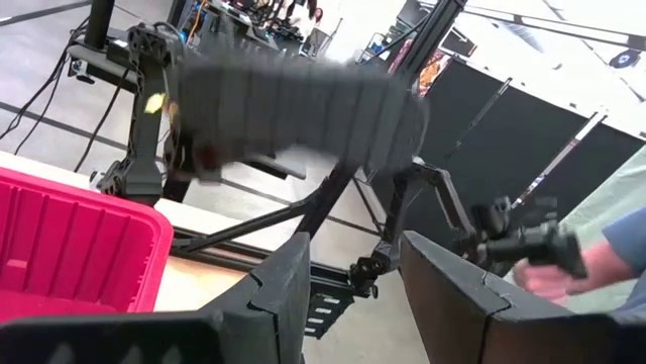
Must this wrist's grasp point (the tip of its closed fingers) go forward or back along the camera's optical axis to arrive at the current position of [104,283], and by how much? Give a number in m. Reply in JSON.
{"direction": "forward", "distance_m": 0.400}

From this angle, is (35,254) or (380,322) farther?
(380,322)

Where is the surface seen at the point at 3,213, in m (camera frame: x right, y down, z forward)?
(-0.417, 0.037, 0.420)

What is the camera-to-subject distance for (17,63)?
98.68 inches

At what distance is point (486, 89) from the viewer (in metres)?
3.17

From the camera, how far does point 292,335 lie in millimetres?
73

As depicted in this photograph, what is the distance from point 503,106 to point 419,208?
1.21 metres

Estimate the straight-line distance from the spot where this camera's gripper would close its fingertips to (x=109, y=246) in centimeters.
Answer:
49.9

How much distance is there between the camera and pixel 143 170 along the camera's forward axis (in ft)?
1.97

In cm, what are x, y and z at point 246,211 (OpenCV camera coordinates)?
(-62.0, 20.6, 256.6)

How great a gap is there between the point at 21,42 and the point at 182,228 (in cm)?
326.7

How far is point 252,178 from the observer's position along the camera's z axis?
3.02 m

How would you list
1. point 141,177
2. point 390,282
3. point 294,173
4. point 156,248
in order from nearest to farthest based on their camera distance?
point 156,248 → point 141,177 → point 294,173 → point 390,282

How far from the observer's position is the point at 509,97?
2.92 meters

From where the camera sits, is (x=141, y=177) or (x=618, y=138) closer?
(x=141, y=177)

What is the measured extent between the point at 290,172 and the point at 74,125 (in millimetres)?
2016

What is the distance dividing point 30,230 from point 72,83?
2941 mm

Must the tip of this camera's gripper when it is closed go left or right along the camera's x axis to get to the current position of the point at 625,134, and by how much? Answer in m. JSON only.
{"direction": "right", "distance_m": 1.878}

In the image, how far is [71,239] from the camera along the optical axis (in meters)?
0.46

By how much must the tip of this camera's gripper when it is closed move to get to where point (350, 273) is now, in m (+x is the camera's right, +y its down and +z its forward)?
(0.061, 0.231, 0.821)

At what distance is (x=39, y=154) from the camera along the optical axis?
1.93m

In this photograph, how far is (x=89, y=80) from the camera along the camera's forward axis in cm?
101.3

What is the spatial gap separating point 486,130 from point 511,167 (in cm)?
48.1

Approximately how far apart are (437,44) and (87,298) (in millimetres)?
728

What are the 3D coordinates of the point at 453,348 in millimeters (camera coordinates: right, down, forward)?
(28, 36, 72)

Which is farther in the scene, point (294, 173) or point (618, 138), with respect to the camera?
point (618, 138)

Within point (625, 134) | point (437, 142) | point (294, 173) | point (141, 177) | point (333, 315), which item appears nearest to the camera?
point (141, 177)
